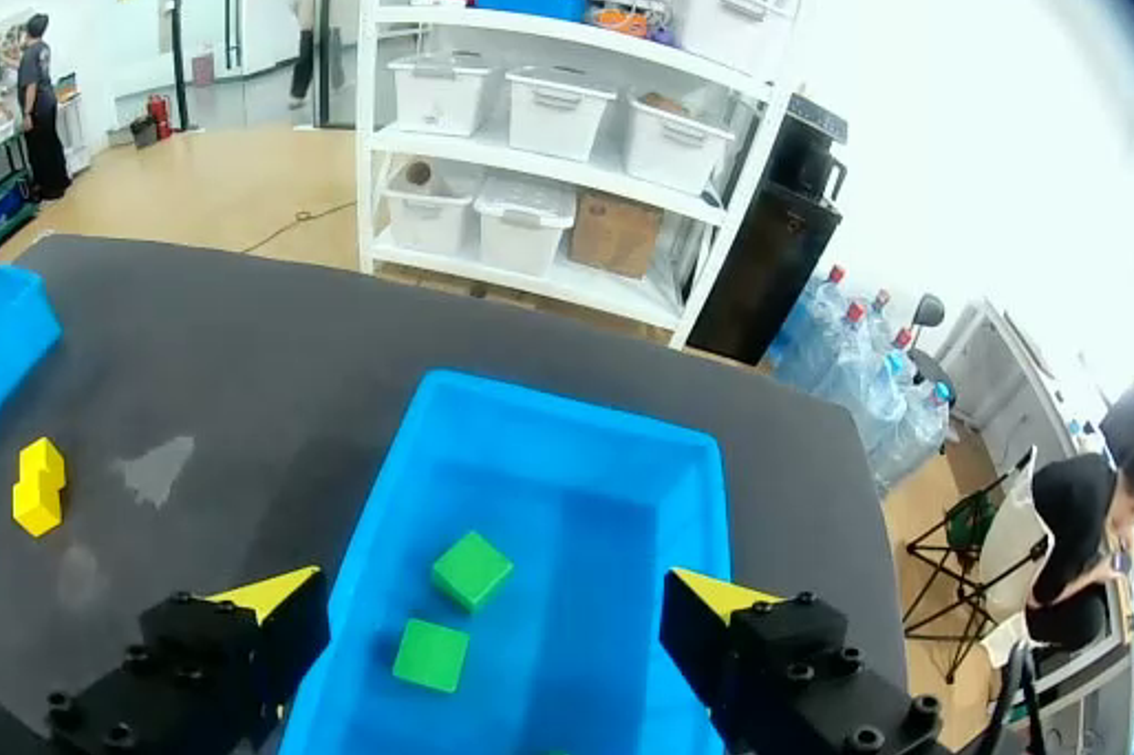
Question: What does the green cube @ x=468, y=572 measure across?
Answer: Close to 3.2cm.

